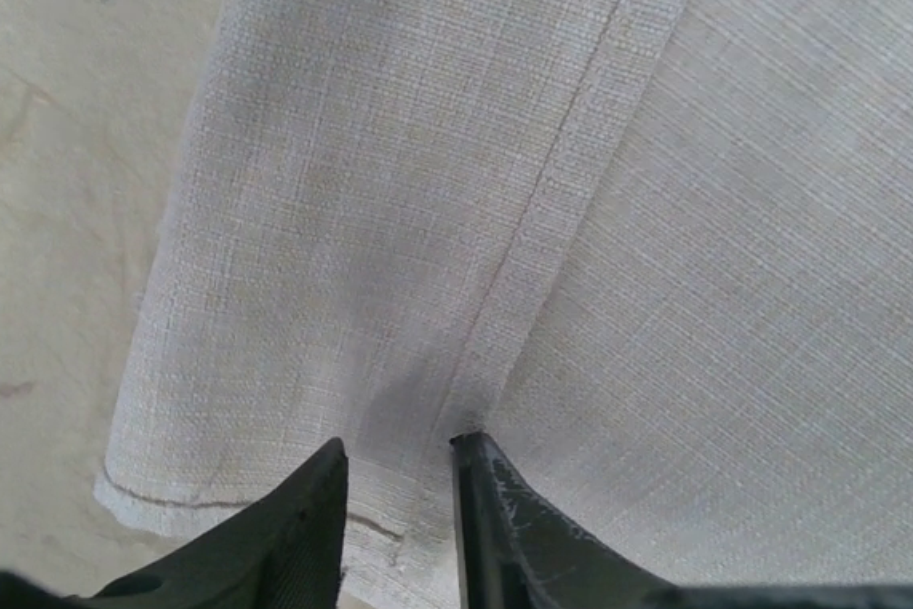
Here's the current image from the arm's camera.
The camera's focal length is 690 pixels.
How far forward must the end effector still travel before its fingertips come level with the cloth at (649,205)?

About 18 mm.

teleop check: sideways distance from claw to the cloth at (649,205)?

Right by 44 mm.

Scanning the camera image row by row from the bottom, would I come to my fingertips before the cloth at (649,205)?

Yes.

